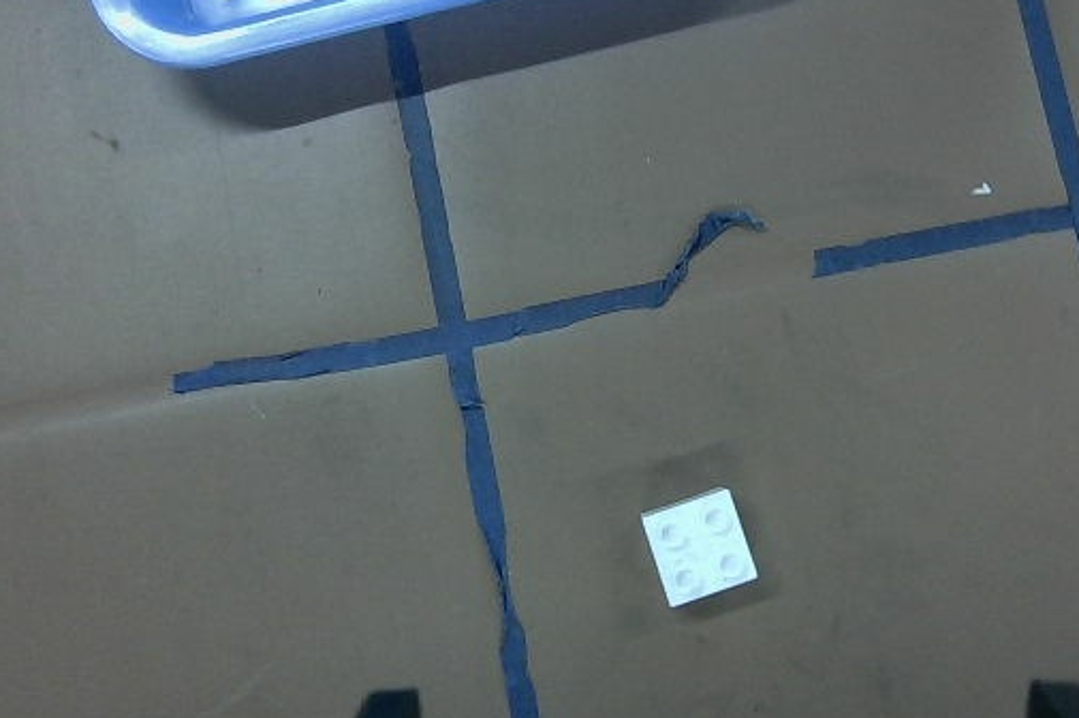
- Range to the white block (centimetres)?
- Approx. 33.4 cm.
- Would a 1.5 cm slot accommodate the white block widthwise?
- No.
